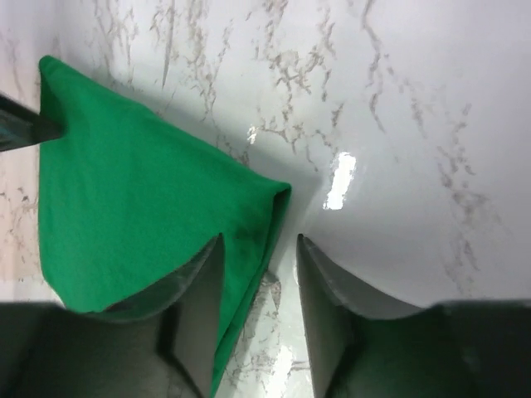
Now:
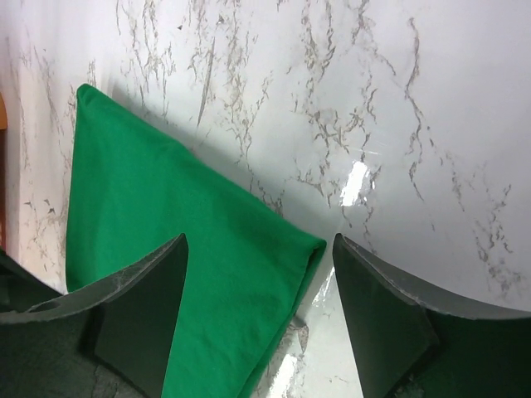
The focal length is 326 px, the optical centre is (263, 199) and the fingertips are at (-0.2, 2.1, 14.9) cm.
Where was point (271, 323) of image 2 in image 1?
[241, 278]
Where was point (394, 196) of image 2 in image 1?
[356, 132]
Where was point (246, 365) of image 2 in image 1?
[219, 323]
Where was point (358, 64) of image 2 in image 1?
[315, 0]
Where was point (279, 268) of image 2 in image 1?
[245, 216]
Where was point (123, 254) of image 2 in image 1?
[93, 228]
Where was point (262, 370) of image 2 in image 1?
[237, 332]
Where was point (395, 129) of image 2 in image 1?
[354, 62]
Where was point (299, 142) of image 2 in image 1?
[261, 90]
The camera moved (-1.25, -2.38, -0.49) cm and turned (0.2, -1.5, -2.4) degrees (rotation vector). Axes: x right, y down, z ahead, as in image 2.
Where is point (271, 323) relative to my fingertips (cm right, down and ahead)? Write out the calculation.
In image 1: (241, 278)
Lens distortion: small
With the camera's turn undone = (241, 278) rotated by (-0.2, 1.5, 2.4) degrees = (246, 278)
Disparity in y = 278 - 323 = -45 px
Pixels from centre = 278 - 199 = 79 px
Depth = (focal length * move down - pixels from centre * move ahead) / disparity = (326 * (-2.38) - 79 * (-0.49)) / (-45) = (-775.88 - (-38.71)) / (-45) = -737.17 / (-45) = 16.4 cm
Right of the camera = (x - centre x) * depth / focal length = (271 - 263) * 16.4 / 326 = 0.4 cm
Down from the camera = (y - centre y) * depth / focal length = (323 - 199) * 16.4 / 326 = 6.2 cm
Offset = (right, down, depth) - fingertips = (0.4, 6.2, 16.4) - (-0.2, 2.1, 14.9) = (0.6, 4.1, 1.5) cm
Between the fingers? no
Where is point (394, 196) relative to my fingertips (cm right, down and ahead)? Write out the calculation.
In image 1: (356, 132)
Lens distortion: small
With the camera's turn undone = (356, 132) rotated by (-0.2, 1.5, 2.4) degrees = (368, 137)
Disparity in y = 137 - 196 = -59 px
Pixels from centre = 137 - 199 = -62 px
Depth = (focal length * move down - pixels from centre * move ahead) / disparity = (326 * (-2.38) - (-62) * (-0.49)) / (-59) = (-775.88 - 30.38) / (-59) = -806.26 / (-59) = 13.7 cm
Right of the camera = (x - centre x) * depth / focal length = (394 - 263) * 13.7 / 326 = 5.5 cm
Down from the camera = (y - centre y) * depth / focal length = (196 - 199) * 13.7 / 326 = -0.1 cm
Offset = (right, down, depth) - fingertips = (5.5, -0.1, 13.7) - (-0.2, 2.1, 14.9) = (5.7, -2.2, -1.2) cm
Between the fingers? no
